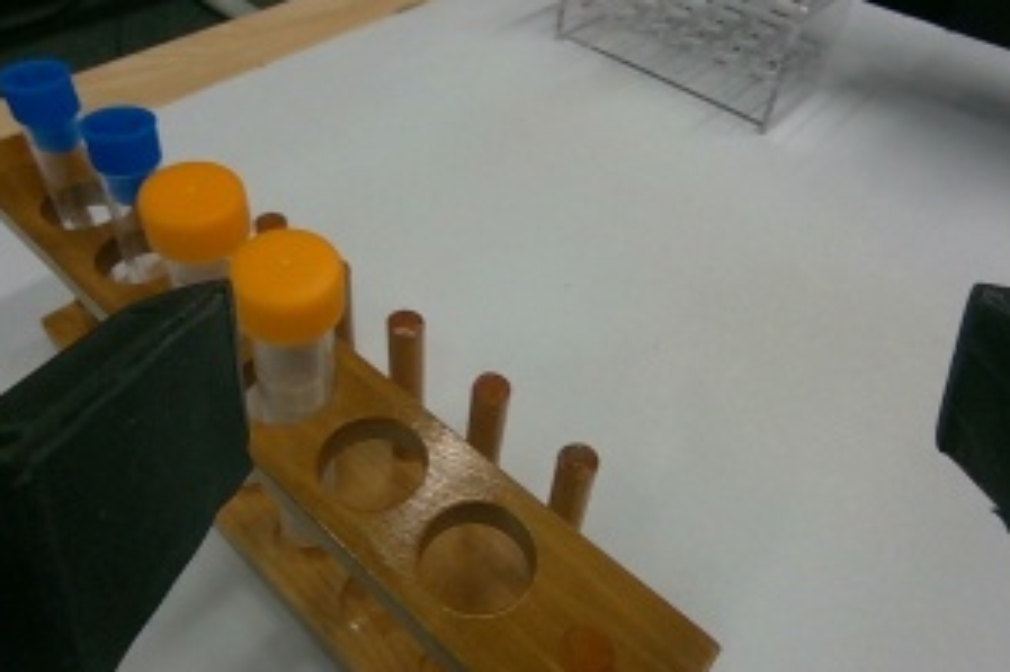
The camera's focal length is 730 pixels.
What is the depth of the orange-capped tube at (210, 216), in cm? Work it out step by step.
Physical size ~ 2.0 cm
Endpoints: (148, 233), (249, 207)
Apparent size = sqrt((249 - 148)**2 + (233 - 207)**2) = 104 px
Depth = focal length * physical size / apparent size = 730 * 2.0 / 104 = 14.0 cm
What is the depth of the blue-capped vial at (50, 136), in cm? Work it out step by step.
Physical size ~ 4.4 cm
Endpoints: (28, 62), (78, 227)
Apparent size = sqrt((78 - 28)**2 + (227 - 62)**2) = 172 px
Depth = focal length * physical size / apparent size = 730 * 4.4 / 172 = 18.7 cm
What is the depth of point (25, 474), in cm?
5.3
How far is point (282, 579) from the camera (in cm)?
20.3
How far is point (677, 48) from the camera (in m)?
0.471
